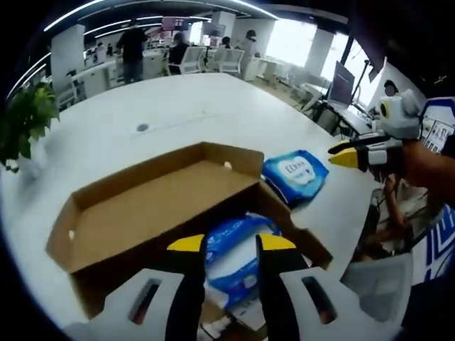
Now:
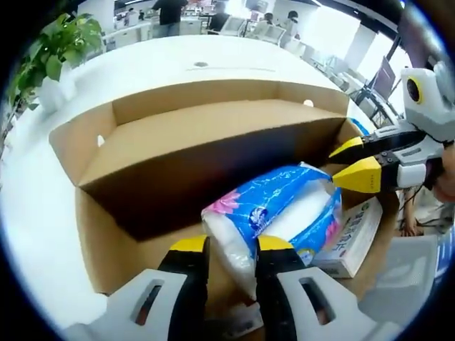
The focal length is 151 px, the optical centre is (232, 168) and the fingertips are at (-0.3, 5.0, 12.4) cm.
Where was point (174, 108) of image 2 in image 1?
[120, 191]
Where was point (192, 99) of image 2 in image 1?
[126, 183]
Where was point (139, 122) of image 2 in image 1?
[98, 207]
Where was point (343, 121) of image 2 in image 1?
[257, 184]
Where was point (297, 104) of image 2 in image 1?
[220, 166]
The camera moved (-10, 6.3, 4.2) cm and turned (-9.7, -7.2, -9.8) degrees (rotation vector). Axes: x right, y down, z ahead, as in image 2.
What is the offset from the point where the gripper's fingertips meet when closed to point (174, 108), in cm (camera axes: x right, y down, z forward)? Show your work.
Match in image 1: (120, 191)
Lens distortion: too large to triangulate
Depth by eye ≈ 19.9 cm
Right of the camera ≈ -8.5 cm
Down from the camera ≈ -8.9 cm
Offset = (right, down, depth) - fingertips = (-8.5, -8.9, 19.9) - (-0.3, 5.0, 12.4) = (-8.2, -13.9, 7.5) cm
Would closing now pinch that exact spot? no
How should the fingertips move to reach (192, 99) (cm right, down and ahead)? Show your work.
Match in image 1: (126, 183)
Lens distortion: too large to triangulate
Depth by eye ≈ 20.5 cm
Right of the camera ≈ -6.1 cm
Down from the camera ≈ -10.4 cm
Offset = (right, down, depth) - fingertips = (-6.1, -10.4, 20.5) - (-0.3, 5.0, 12.4) = (-5.8, -15.4, 8.1) cm
Would closing now pinch that exact spot? no
